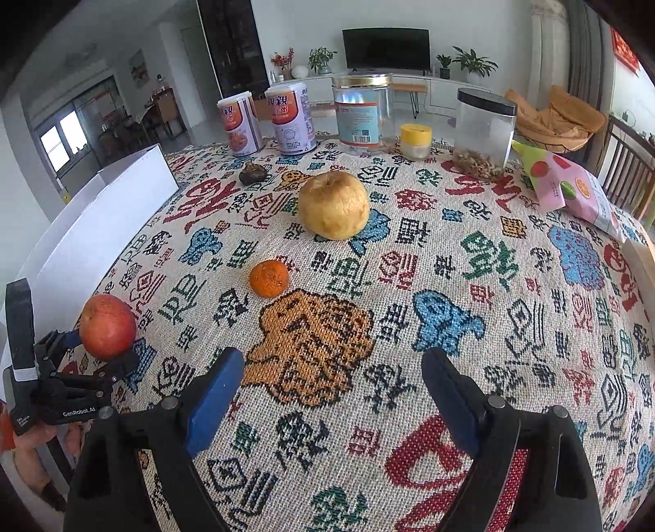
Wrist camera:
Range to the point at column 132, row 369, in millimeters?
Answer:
165 millimeters
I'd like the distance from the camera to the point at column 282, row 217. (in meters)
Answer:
0.265 meters
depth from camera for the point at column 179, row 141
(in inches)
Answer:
107.8 inches
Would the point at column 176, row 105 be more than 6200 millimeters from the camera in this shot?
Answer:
no
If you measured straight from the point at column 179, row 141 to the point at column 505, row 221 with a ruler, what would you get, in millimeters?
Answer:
3974 millimeters
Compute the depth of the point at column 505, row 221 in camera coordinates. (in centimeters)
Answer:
22.7 centimeters
